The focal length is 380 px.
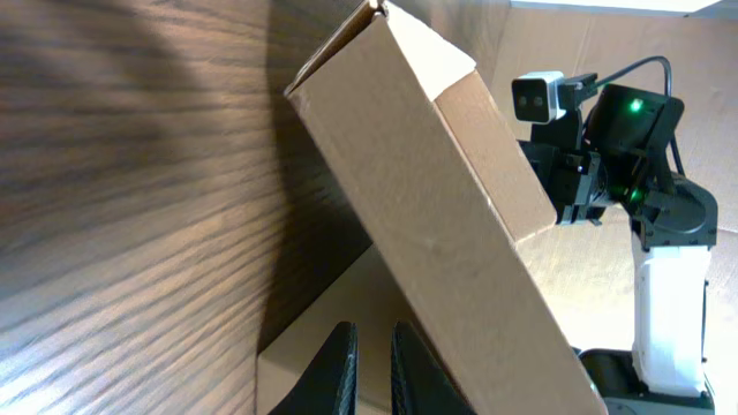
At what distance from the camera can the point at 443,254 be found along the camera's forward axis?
4.16 inches

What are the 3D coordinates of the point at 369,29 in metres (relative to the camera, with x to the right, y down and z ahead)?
(-0.001, -0.046, 0.096)

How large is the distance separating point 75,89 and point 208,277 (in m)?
0.07

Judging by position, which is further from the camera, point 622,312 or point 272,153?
point 622,312

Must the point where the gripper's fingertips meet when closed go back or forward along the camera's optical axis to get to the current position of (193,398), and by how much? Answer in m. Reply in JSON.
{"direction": "forward", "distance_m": 0.028}

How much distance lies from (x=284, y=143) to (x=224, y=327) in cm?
6.9

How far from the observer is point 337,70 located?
101 millimetres

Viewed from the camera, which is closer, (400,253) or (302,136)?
(400,253)

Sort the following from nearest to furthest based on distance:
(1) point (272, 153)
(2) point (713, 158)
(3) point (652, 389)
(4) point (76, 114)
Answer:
1. (4) point (76, 114)
2. (1) point (272, 153)
3. (3) point (652, 389)
4. (2) point (713, 158)

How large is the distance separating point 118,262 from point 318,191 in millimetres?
98

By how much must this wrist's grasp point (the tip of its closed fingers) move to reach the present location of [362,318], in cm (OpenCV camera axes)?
(-0.3, 2.1, 8.9)

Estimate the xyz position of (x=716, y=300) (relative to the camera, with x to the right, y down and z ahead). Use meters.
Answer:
(0.772, 0.207, 0.829)

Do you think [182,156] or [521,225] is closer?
[182,156]

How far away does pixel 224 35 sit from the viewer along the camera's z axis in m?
0.10

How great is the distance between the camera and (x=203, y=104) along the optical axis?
0.10 m

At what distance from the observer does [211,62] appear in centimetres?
9.9

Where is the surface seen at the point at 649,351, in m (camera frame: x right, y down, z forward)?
(0.308, 0.159, 0.410)

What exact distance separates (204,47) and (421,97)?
0.06 metres

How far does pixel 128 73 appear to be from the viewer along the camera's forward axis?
7.9cm

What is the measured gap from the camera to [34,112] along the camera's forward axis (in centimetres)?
6.5

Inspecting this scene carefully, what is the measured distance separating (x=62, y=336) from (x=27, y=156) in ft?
0.13

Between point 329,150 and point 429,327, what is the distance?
0.200 ft

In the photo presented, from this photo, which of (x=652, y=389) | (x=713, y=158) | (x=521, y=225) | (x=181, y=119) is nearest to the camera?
(x=181, y=119)

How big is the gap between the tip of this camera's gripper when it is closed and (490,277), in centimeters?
3.7

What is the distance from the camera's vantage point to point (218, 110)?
105 millimetres

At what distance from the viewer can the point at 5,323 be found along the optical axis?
6.8cm

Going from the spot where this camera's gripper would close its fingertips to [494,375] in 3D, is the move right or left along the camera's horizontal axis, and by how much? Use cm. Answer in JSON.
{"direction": "right", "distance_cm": 3.7}
